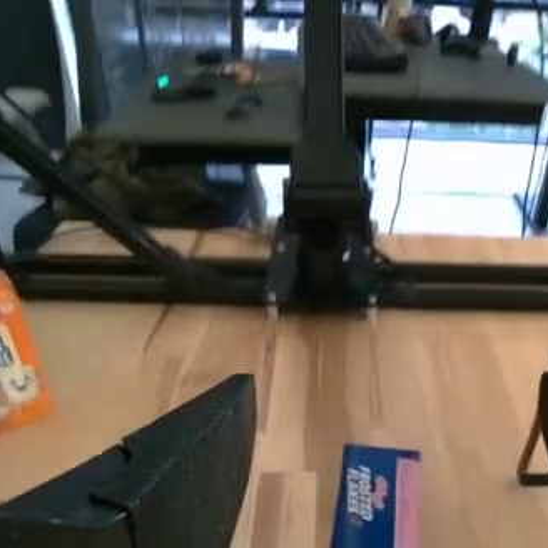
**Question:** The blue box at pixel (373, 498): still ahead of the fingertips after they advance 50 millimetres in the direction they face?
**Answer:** yes

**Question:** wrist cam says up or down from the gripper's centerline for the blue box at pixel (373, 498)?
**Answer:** down

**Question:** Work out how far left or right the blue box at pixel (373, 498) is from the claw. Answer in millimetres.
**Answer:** 1 millimetre left

